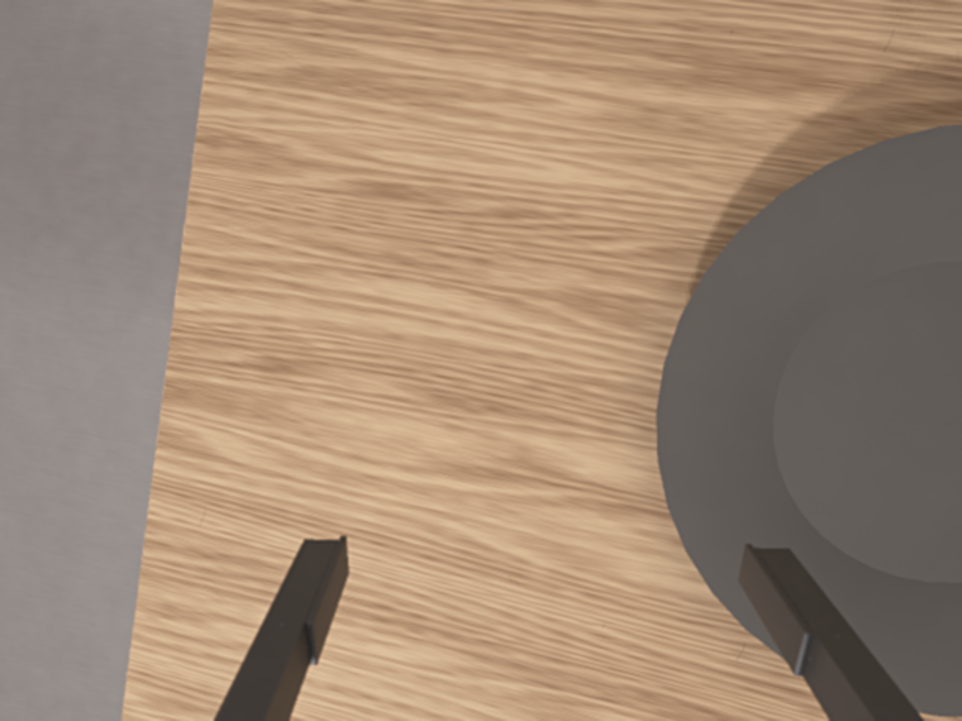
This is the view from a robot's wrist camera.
<question>Check whether the point at (x=334, y=305) lies right of the TCP.</question>
<answer>No</answer>
<question>Looking at this frame, how far are the fingertips from the plate at pixel (x=834, y=404)? Round it.</question>
<answer>14 centimetres</answer>
<question>how far left right up down to get on the point at (x=281, y=371)
Round it.</question>
<answer>Left by 10 centimetres; up by 0 centimetres</answer>
<question>Where along the depth axis is the point at (x=164, y=595), counting from the camera? Round it.</question>
<answer>25 centimetres</answer>
<question>Still short of the point at (x=281, y=371) after the jaws advance 20 centimetres straight ahead?</question>
<answer>No</answer>
<question>Is the point at (x=164, y=595) leftward or rightward of the gripper?</question>
<answer>Left</answer>
